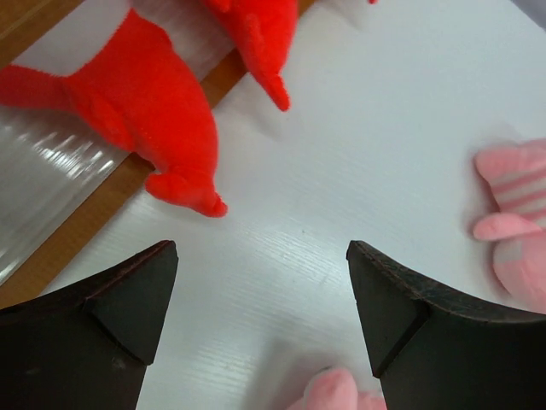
For this image, determine the depth of pixel (x=444, y=96).
A) 14 inches B) 31 inches

A)

Checking: how far is pixel (x=299, y=344) from pixel (x=531, y=219)?
A) 2 inches B) 6 inches C) 3 inches D) 10 inches

D)

Estimate the distance from the camera to pixel (x=531, y=219).
A) 25 inches B) 13 inches

B)

Range to pixel (x=84, y=143)?
A) 30 inches B) 9 inches C) 14 inches D) 21 inches

B)

Between pixel (x=299, y=344) and pixel (x=129, y=120), what's closest to the camera?
A) pixel (x=129, y=120) B) pixel (x=299, y=344)

A)

Which one is more in the foreground, pixel (x=220, y=112) or pixel (x=5, y=313)?
A) pixel (x=5, y=313) B) pixel (x=220, y=112)

A)

